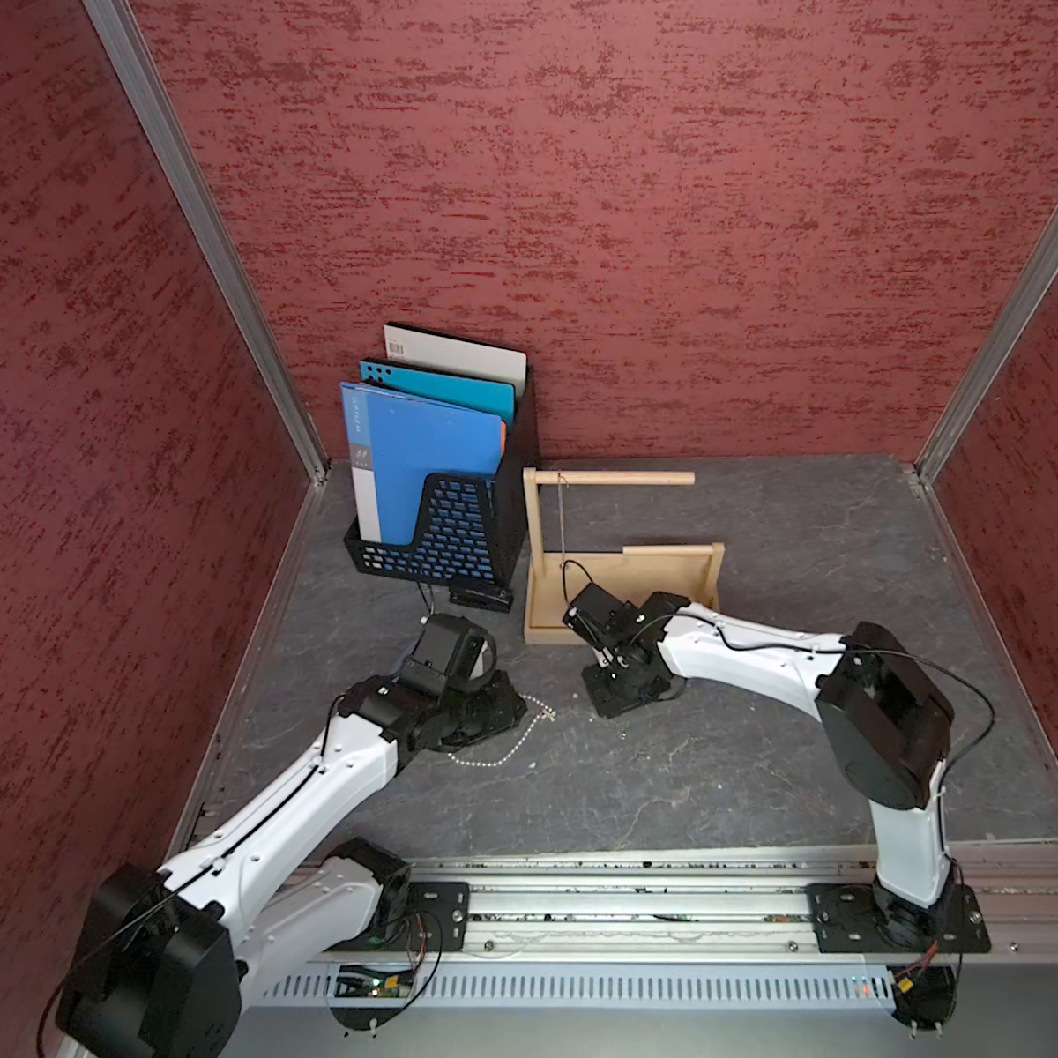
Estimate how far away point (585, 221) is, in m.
0.900
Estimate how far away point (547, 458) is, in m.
1.248
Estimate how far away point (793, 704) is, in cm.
55.1
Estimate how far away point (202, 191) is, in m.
0.860
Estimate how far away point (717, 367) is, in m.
1.093
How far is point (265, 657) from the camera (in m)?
0.998
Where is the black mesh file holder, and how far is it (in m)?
(474, 537), 0.942 m
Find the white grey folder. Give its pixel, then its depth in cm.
(430, 351), 100.1 cm
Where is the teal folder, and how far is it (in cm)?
(479, 396), 93.1 cm
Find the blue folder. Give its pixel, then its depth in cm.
(396, 441), 90.2 cm
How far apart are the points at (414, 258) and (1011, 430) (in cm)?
98.0
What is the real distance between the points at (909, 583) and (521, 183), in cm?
86.4
